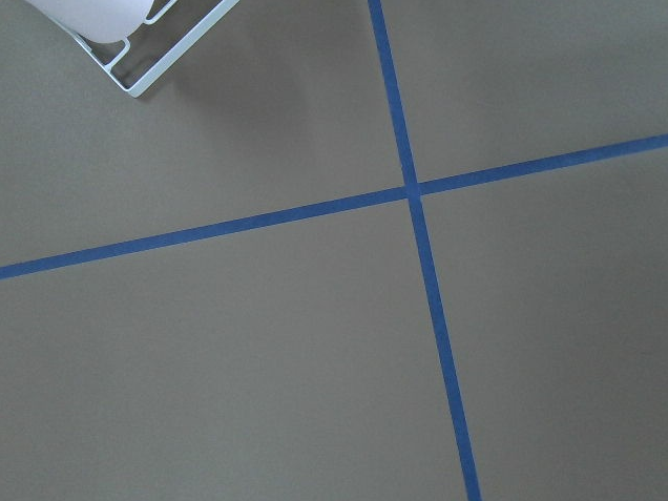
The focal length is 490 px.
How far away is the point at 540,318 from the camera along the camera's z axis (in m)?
0.37

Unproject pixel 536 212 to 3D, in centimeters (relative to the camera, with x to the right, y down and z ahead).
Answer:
(15.3, -2.9, 37.0)

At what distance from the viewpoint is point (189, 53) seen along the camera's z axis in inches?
15.67

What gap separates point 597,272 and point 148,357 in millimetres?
351

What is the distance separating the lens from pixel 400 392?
1.216 feet

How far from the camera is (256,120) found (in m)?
0.39

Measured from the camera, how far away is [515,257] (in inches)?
14.54

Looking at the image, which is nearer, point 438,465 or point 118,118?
point 438,465

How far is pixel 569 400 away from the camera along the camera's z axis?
14.21 inches

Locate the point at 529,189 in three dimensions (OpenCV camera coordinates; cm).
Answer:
(14.9, -4.6, 37.1)

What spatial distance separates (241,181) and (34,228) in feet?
0.58

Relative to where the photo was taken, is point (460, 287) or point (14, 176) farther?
point (14, 176)

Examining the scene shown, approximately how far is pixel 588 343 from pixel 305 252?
22.3 cm

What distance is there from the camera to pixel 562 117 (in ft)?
1.22

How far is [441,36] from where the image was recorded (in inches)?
15.06

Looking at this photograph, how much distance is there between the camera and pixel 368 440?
0.37 m

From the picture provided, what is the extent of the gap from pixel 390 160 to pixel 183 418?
0.849 ft

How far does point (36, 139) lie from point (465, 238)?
359mm

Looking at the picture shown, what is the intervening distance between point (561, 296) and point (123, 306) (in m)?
0.34

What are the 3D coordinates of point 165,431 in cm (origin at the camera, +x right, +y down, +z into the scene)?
(-13.2, 14.2, 38.3)

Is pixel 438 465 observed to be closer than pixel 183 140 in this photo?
Yes
